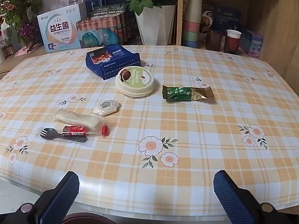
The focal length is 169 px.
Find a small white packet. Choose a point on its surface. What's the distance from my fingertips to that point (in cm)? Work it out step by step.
Where the fingertips would meet: at (148, 172), depth: about 12.9 cm
Small white packet: at (106, 107), depth: about 32.1 cm
Forward = object depth - fingertip depth = 32.1 - 12.9 = 19.2 cm
Right of the fingertips: about -8.0 cm
Down from the fingertips: about -7.3 cm
Straight-line distance = sqrt(forward^2 + right^2 + down^2) = sqrt(19.2^2 + (-8.0)^2 + (-7.3)^2) = 22.0 cm
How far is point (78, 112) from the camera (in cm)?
33.5
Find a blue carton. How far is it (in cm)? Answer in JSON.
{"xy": [113, 61], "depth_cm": 41.2}
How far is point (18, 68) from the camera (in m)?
0.589
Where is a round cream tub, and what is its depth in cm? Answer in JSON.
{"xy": [134, 81], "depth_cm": 35.3}
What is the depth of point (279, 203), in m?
0.193
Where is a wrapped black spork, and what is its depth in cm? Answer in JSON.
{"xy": [62, 135], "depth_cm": 28.6}
